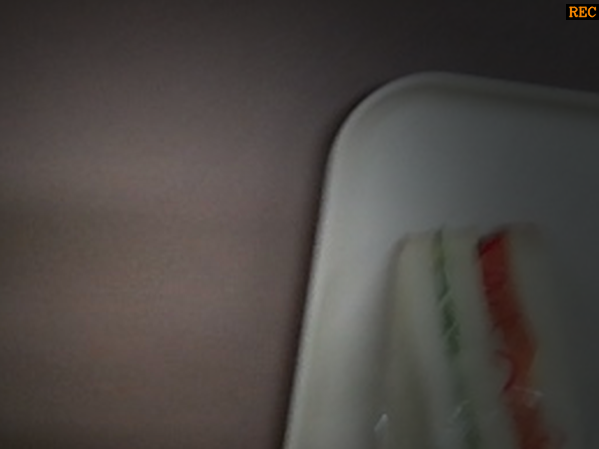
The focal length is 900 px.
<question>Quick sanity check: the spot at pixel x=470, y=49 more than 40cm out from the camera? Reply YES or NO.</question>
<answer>NO.</answer>
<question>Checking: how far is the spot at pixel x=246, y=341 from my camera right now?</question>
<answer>34.5cm.</answer>
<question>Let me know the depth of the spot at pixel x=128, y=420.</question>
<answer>34.4cm.</answer>
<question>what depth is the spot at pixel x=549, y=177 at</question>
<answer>34.6cm.</answer>
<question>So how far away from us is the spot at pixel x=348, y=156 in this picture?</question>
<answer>34.0cm.</answer>
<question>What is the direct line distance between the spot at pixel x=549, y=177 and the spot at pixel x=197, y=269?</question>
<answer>13.4cm.</answer>
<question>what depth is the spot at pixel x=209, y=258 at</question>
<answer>34.2cm.</answer>
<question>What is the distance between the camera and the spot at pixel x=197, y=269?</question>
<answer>34.2cm.</answer>
